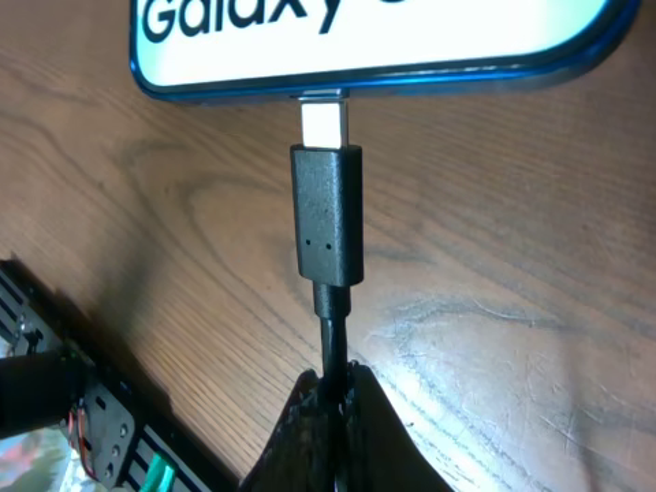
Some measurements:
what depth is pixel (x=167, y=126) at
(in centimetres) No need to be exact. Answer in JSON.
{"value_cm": 38}

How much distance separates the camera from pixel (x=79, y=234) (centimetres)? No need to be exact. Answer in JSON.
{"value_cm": 44}

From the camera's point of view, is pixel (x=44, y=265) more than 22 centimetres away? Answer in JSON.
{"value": true}

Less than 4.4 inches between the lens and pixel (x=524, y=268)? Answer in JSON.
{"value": false}

